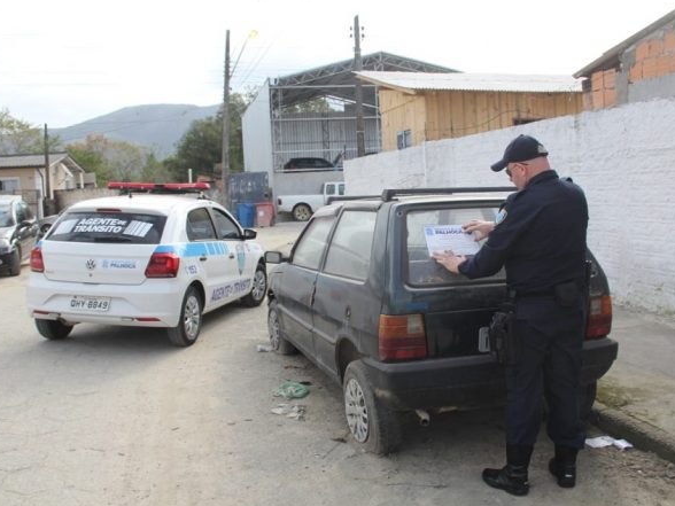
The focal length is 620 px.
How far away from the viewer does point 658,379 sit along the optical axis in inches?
181

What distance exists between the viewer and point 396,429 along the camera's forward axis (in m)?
3.75

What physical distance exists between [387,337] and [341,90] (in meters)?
31.4

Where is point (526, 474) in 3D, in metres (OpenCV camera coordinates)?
(1.02, 1.20, 3.33)

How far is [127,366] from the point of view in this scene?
5.95m

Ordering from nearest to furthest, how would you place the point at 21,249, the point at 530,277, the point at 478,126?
the point at 530,277 < the point at 21,249 < the point at 478,126

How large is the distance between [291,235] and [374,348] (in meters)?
17.6

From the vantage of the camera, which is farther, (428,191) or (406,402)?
(428,191)

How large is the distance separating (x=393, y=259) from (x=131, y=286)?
11.5 ft

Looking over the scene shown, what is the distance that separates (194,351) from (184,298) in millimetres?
560

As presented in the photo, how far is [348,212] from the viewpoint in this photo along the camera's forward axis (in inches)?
185

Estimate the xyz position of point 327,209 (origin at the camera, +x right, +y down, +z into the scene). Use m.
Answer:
(-0.08, -0.37, 5.19)

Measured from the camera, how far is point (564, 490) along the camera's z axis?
3346 mm

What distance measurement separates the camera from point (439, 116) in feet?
55.8

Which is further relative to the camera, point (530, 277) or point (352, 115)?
point (352, 115)

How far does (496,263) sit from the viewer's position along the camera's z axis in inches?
129

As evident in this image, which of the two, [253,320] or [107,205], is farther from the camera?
[253,320]

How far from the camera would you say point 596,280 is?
152 inches

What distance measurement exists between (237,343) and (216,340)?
12.3 inches

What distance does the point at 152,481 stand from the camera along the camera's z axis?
3.62 meters

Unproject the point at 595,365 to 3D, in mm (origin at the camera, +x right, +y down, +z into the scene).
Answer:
(1569, 684, 3752)

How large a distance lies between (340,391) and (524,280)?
7.53ft

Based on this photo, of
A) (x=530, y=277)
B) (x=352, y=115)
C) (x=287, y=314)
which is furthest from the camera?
(x=352, y=115)
